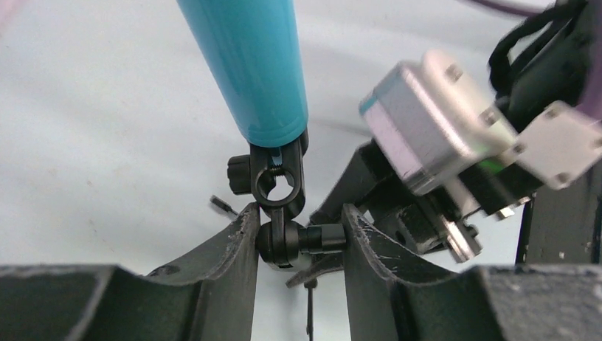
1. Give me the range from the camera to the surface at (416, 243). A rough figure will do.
151 millimetres
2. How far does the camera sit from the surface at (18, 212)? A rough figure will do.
361 millimetres
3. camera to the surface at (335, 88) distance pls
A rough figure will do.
373 millimetres
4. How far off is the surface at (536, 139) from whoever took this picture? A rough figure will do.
114 millimetres
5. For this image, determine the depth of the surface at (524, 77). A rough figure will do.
156 millimetres
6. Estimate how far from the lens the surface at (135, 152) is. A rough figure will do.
371 millimetres
